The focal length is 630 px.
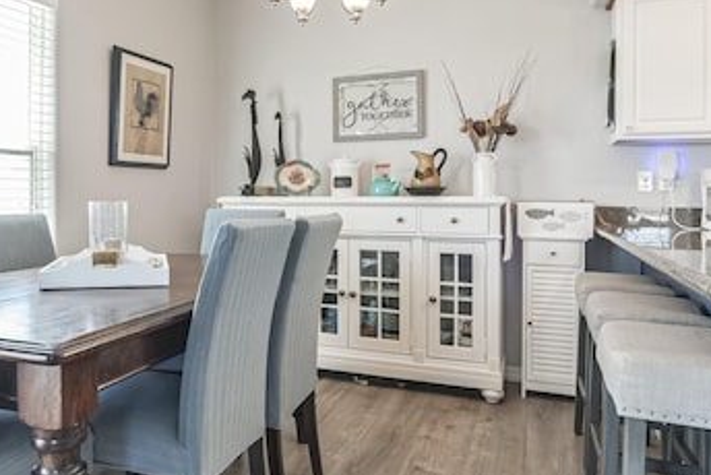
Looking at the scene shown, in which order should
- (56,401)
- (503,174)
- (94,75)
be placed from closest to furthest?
(56,401) → (94,75) → (503,174)

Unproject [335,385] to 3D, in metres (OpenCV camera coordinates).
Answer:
(-0.14, 0.83, 3.72)

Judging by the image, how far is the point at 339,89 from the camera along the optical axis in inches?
166

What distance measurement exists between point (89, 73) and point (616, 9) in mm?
2802

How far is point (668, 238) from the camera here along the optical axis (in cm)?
245

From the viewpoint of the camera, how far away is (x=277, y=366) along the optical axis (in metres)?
2.11

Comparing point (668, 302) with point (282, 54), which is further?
point (282, 54)

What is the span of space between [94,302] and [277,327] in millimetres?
665

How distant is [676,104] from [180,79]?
283cm

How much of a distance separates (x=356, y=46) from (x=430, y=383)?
7.10ft

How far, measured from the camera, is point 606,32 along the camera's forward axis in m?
3.79

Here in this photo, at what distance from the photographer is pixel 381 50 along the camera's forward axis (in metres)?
4.13

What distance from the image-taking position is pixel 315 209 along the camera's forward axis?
3778mm

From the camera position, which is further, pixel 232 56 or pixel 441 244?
pixel 232 56

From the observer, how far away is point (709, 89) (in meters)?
3.31

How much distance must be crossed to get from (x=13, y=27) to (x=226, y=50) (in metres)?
1.96

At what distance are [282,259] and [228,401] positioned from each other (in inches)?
16.5

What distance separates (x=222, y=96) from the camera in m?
4.48

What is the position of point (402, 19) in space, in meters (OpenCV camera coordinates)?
(0.29, -1.43, 4.07)

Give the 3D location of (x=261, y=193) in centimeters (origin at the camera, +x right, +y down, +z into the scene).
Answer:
(-65, -30, 417)

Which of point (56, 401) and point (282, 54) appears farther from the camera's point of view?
point (282, 54)

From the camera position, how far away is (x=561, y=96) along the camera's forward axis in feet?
12.7

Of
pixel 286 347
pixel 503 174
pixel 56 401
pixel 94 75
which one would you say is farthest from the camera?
pixel 503 174
